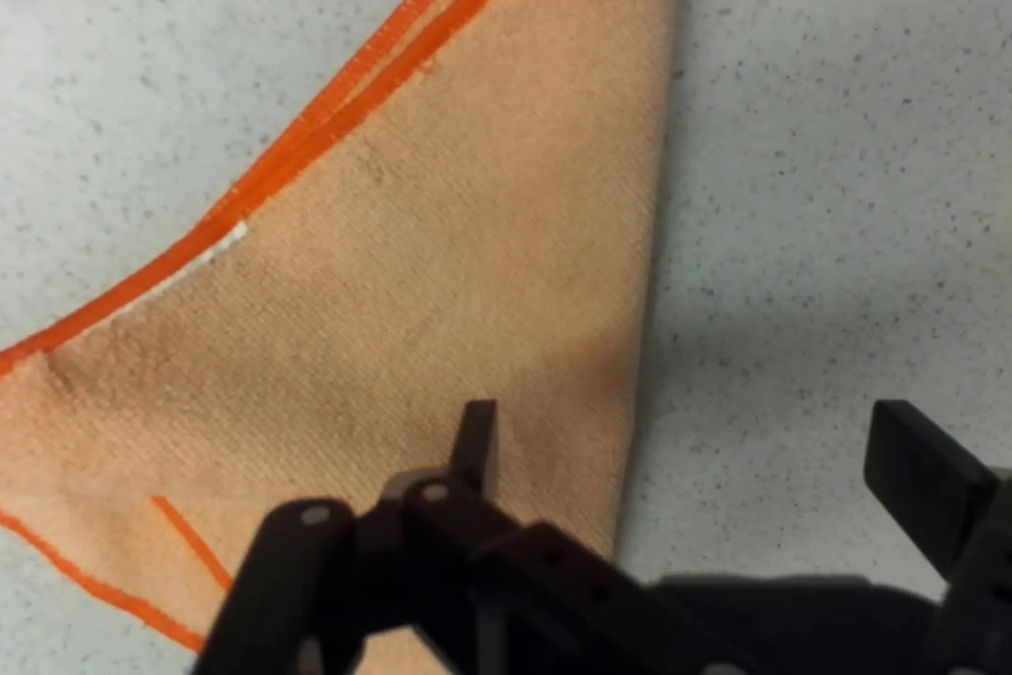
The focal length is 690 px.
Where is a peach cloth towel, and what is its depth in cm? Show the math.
Location: (504, 233)
Edges: (54, 324), (643, 324)
Size in the image = 643 − 54 = 589 px
True size ≈ 16.6 cm
Distance = focal length × true size ÷ size in the image = 690 × 16.6 ÷ 589 = 19.4 cm
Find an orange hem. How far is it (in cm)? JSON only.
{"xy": [213, 222], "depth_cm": 18.4}
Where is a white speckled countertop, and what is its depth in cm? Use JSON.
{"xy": [786, 188], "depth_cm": 20.2}
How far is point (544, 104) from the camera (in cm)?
18.4
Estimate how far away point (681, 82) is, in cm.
18.8
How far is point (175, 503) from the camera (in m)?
0.209
